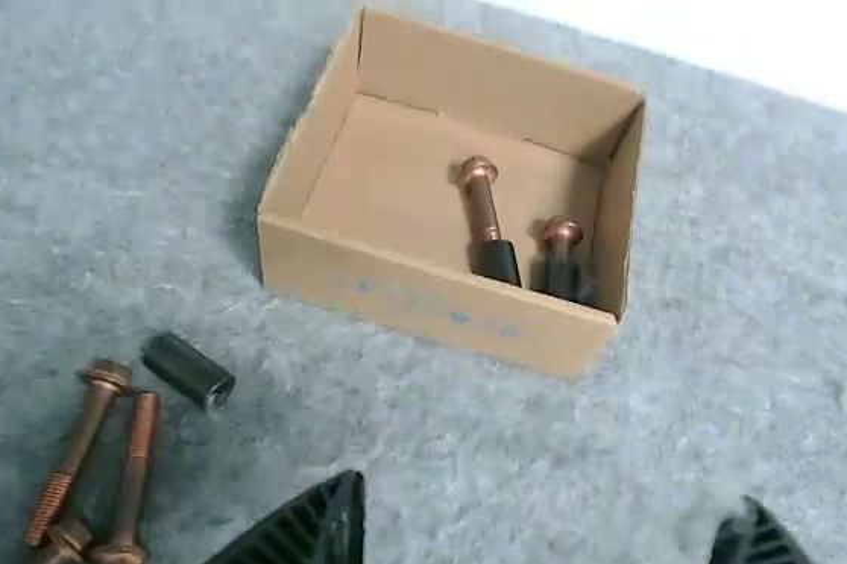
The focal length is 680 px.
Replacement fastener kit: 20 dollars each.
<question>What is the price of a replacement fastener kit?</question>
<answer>A replacement fastener kit costs 20 dollars.</answer>
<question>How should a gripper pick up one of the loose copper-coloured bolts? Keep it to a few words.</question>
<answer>Grip it across the shank.</answer>
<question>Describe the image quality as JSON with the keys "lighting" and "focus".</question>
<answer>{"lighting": "bright", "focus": "slightly soft"}</answer>
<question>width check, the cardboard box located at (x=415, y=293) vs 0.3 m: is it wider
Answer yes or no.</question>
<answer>No.</answer>
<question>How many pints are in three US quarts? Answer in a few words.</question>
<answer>Six US pints</answer>
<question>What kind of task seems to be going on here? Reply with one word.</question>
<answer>Sorting</answer>
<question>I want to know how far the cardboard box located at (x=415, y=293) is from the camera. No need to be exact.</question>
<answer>0.29 m.</answer>
